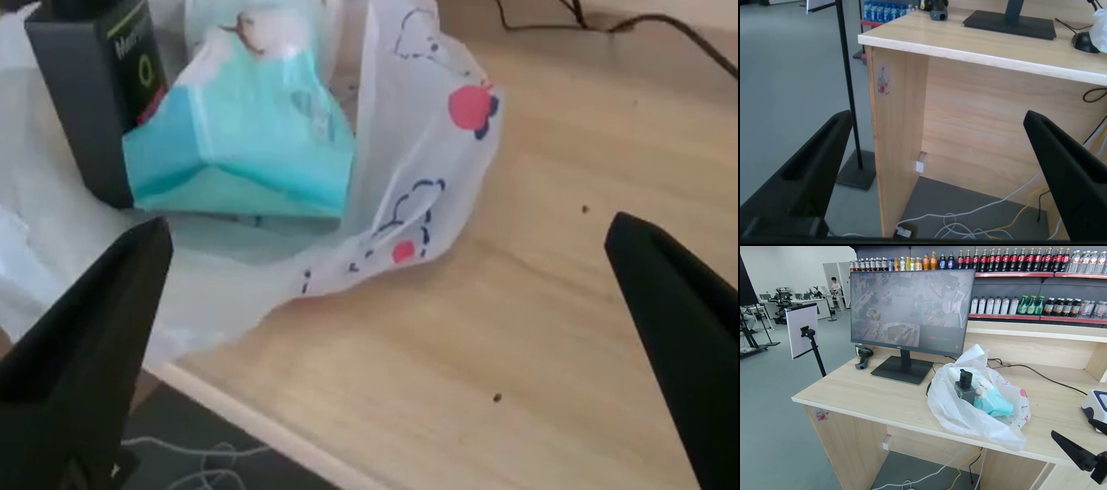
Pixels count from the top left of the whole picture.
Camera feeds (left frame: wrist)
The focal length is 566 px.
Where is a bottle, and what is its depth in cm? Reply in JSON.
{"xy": [100, 74], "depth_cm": 23.3}
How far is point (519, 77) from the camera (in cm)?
39.0
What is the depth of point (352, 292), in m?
0.248
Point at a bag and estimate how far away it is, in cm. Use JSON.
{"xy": [373, 205], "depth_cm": 24.2}
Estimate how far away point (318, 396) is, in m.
0.212
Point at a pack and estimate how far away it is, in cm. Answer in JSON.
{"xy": [250, 127], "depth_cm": 23.7}
